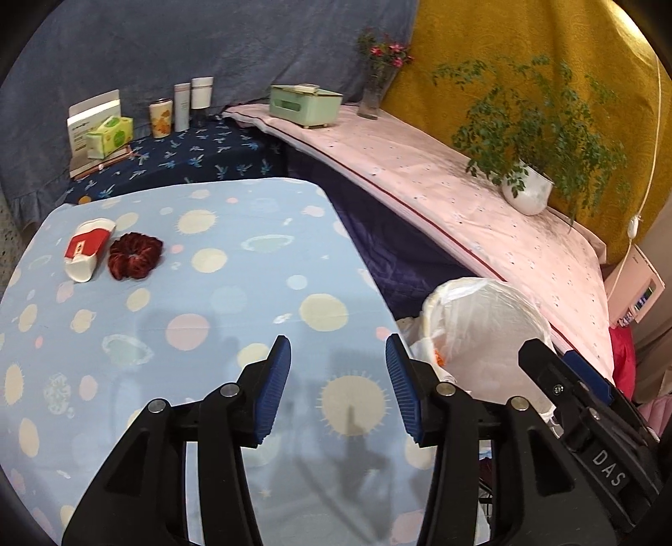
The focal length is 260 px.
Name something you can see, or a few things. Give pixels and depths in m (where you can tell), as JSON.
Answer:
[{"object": "blue dotted-cloth bench", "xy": [210, 294], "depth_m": 0.267}, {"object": "dark red velvet scrunchie", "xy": [135, 254], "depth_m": 0.266}, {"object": "flattened red-and-white paper cup", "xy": [88, 248]}]

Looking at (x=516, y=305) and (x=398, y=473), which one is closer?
(x=398, y=473)

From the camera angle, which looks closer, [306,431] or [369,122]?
[306,431]

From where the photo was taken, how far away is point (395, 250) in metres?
0.711

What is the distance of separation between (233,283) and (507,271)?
1.341 ft

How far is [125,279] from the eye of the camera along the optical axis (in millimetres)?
247

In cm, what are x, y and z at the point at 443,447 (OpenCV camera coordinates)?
(2.8, 4.5, 5.1)

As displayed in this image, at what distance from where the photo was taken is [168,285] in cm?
26.0

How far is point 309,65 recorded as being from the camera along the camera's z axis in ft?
2.766

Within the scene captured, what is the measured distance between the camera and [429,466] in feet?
0.586

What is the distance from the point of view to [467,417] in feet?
0.199

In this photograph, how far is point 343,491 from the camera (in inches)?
6.17

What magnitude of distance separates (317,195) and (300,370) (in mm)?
336

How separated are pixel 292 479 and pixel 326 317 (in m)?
0.173

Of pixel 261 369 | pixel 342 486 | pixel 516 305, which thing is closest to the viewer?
pixel 261 369

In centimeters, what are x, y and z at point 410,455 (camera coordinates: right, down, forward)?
(6.8, 16.7, 18.6)

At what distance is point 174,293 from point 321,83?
3.691 feet

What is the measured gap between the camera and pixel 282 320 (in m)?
0.265
